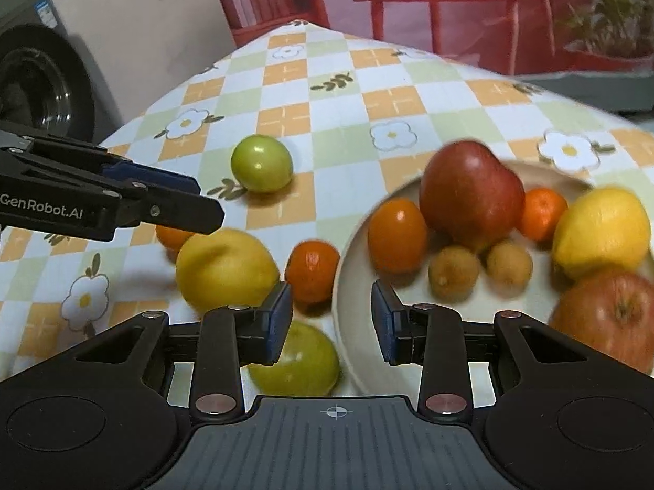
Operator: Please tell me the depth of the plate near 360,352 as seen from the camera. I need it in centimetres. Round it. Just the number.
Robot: 19
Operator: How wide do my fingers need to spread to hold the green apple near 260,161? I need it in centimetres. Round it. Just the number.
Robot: 5
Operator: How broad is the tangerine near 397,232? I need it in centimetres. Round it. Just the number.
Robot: 4
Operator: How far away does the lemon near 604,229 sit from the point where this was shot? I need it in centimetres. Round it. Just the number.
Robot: 17
